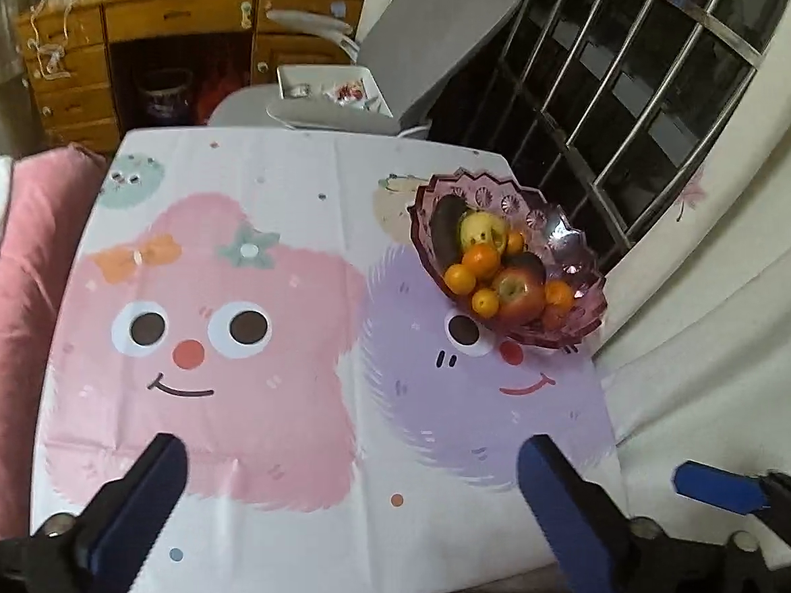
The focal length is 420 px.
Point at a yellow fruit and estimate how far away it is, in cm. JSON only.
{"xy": [486, 302], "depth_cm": 42.1}
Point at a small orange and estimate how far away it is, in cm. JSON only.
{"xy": [460, 278], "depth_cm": 43.0}
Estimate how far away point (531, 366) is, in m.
0.467
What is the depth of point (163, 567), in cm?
29.9
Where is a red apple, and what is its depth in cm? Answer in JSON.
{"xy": [516, 284], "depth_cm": 42.7}
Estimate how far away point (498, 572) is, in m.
0.342
